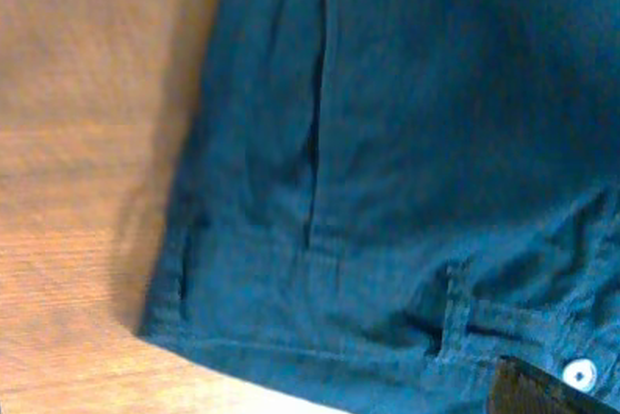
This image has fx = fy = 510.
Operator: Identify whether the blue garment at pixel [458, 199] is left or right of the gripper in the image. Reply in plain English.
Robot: Right!
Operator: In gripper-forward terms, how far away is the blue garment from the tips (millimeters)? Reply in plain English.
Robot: Around 146 millimetres to go.
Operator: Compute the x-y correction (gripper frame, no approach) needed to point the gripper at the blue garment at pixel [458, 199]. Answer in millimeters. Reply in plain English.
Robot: Move 100 millimetres right and 30 millimetres down.
